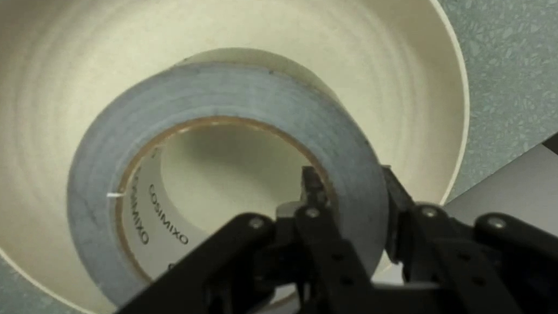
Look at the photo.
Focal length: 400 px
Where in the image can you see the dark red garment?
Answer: I can't see the dark red garment here.
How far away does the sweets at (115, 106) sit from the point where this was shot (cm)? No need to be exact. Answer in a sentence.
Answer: No sweets in view, so I can't say.
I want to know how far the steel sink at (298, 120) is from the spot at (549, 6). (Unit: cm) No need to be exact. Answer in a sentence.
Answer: I can't find the steel sink in this picture.
Can the camera see the plate right now? (Y/N)
Answer: Y
